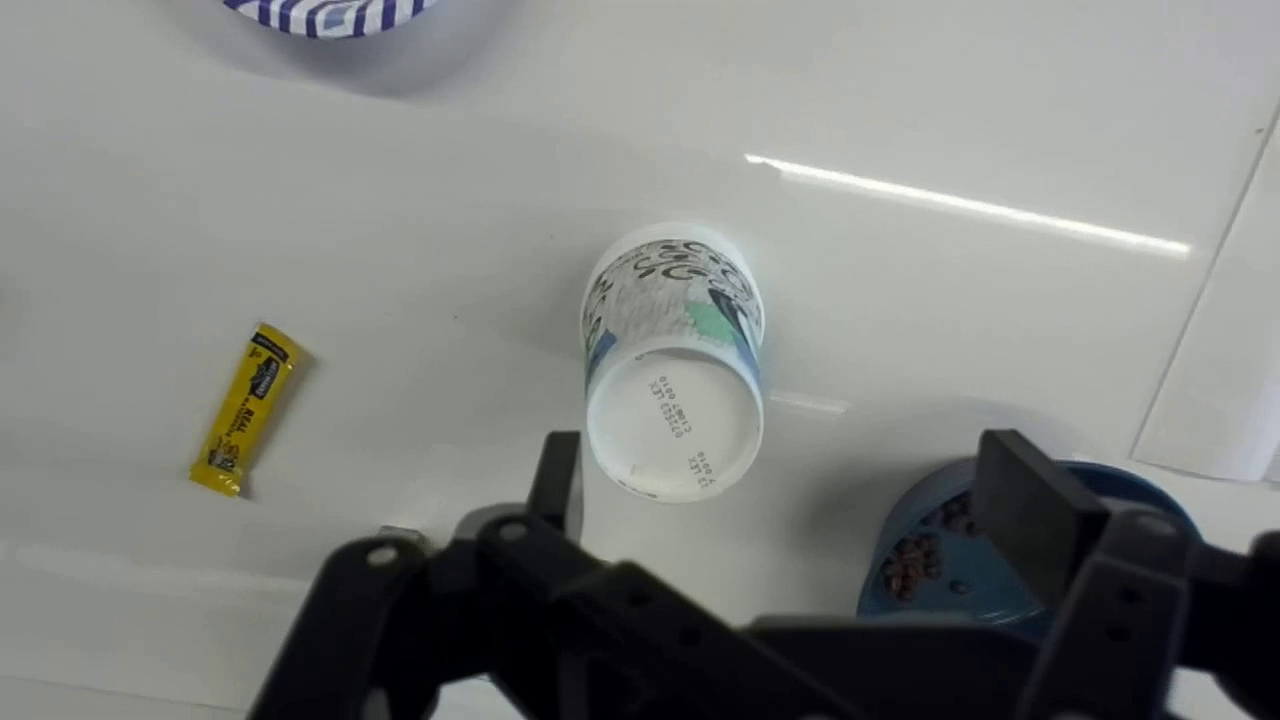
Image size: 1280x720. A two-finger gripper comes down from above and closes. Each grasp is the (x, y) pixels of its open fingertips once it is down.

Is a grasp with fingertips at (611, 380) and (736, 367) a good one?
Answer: No

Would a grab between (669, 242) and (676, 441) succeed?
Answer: No

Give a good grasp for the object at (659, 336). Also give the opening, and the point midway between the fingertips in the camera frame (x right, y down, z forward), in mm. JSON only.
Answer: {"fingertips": [[566, 381], [781, 366]], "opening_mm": 82, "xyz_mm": [11, 3, 280]}

